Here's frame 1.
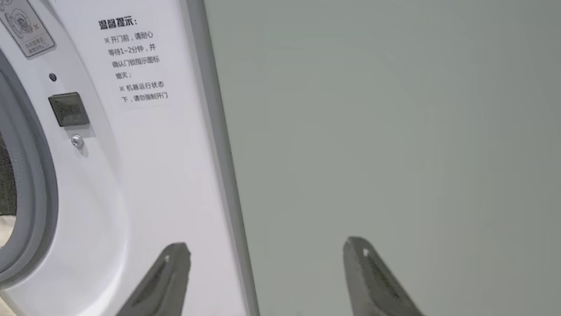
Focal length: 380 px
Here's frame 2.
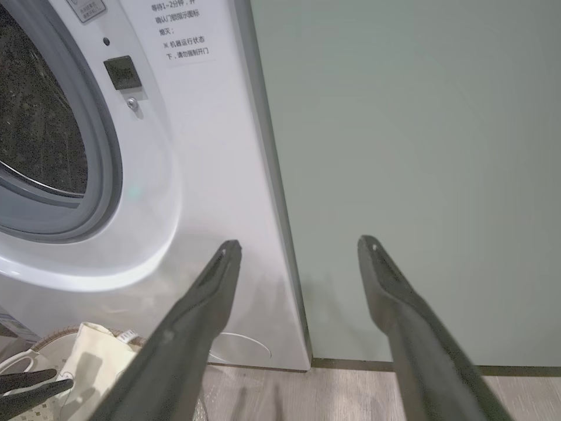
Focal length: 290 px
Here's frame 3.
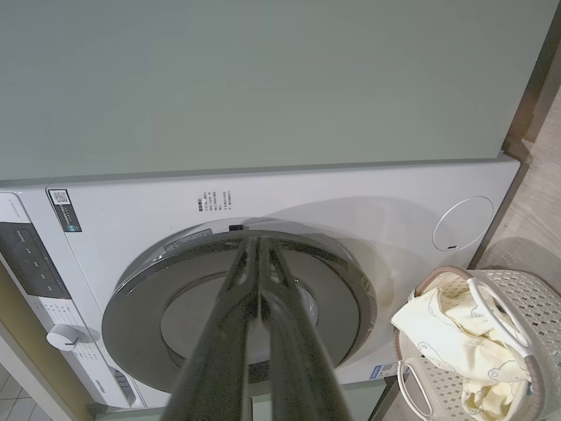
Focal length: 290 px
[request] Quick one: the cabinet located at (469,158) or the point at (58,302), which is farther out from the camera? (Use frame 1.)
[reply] point at (58,302)
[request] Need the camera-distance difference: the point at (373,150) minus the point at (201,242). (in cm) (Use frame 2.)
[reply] -9.4
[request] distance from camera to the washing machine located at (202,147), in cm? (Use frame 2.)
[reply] 22.6
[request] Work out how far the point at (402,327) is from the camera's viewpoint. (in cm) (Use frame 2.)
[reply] 7.0
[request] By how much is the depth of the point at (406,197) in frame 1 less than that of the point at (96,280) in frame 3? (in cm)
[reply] 17.7
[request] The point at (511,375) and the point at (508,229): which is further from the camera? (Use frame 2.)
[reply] point at (511,375)
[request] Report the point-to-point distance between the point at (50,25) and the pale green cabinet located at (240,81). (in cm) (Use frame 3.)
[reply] 19.7
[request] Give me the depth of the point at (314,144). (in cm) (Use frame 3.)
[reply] 37.9
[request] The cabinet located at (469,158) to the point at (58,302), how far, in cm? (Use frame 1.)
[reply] 38.5
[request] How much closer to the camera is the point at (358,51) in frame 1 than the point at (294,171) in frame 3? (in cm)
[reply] 18.9
